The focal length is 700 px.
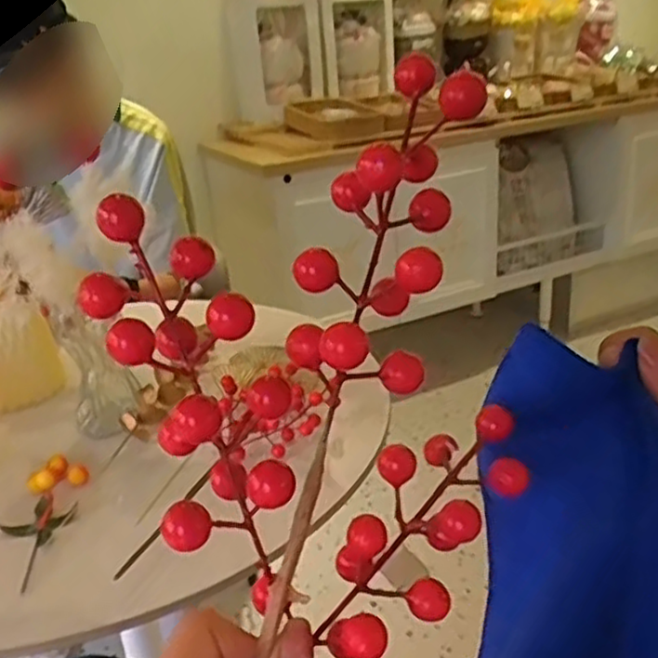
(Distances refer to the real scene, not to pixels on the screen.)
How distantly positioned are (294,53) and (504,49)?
854 millimetres

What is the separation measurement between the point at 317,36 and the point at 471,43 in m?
0.652

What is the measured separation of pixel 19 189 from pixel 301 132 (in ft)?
4.591

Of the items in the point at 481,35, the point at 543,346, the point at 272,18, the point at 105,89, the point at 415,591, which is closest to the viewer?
the point at 415,591

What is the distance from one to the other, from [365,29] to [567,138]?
0.788 metres

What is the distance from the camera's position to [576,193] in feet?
8.734

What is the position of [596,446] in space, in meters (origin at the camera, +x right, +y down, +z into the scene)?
(0.099, 0.044, 0.262)

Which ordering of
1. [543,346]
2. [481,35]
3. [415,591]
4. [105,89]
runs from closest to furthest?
[415,591], [543,346], [105,89], [481,35]

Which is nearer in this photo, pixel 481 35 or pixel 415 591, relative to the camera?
pixel 415 591

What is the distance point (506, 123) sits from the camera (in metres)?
2.350

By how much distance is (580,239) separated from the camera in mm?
2362

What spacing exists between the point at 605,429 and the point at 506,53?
2585 mm

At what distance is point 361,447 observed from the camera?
3.427ft

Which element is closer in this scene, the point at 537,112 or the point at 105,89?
the point at 105,89

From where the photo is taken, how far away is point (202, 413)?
0.195 meters

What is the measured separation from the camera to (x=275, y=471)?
0.664 feet

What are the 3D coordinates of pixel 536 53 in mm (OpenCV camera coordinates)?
(776, -1029, 2663)

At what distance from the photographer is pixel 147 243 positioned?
1.330 metres

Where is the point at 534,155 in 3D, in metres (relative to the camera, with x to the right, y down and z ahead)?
(0.741, -0.624, 2.560)

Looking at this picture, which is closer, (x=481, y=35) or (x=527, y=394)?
(x=527, y=394)

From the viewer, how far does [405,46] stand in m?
2.388

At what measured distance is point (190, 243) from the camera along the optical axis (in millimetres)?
216

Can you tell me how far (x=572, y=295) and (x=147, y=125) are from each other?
1810 millimetres
